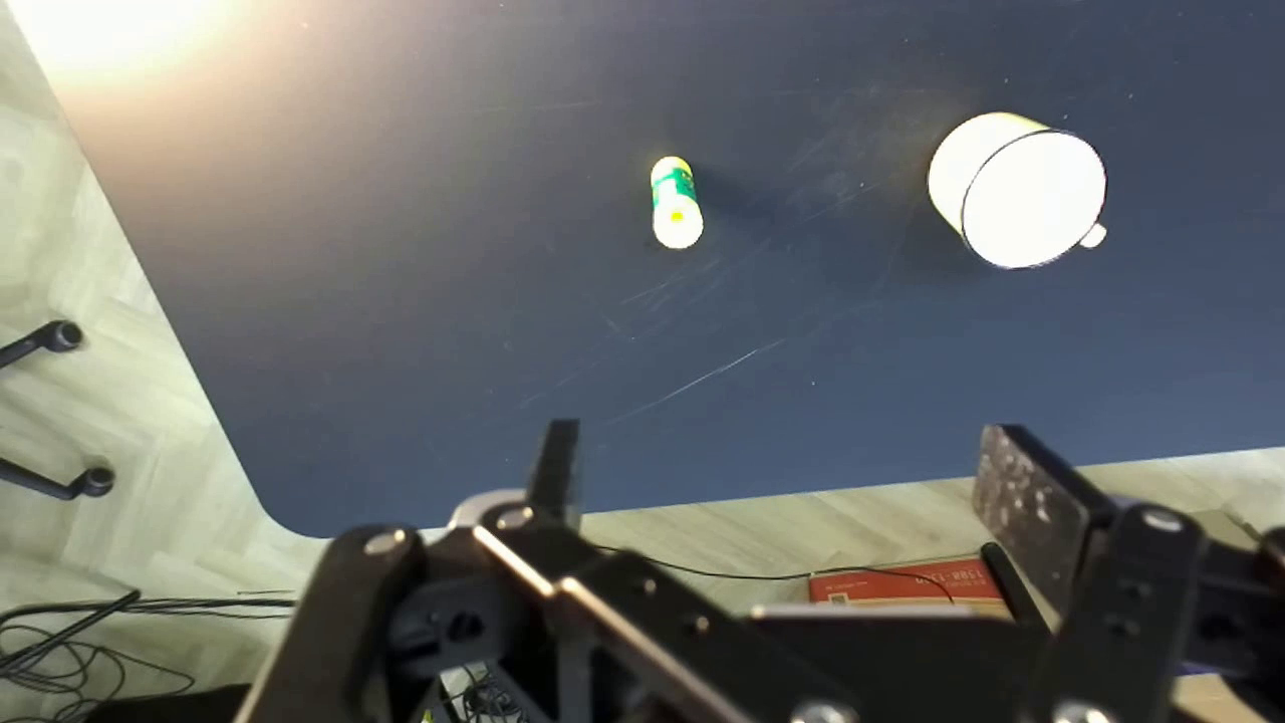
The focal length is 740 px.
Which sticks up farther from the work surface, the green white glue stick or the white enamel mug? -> The green white glue stick.
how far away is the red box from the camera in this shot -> 66.7 inches.
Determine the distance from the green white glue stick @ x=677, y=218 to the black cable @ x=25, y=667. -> 95.1 inches.
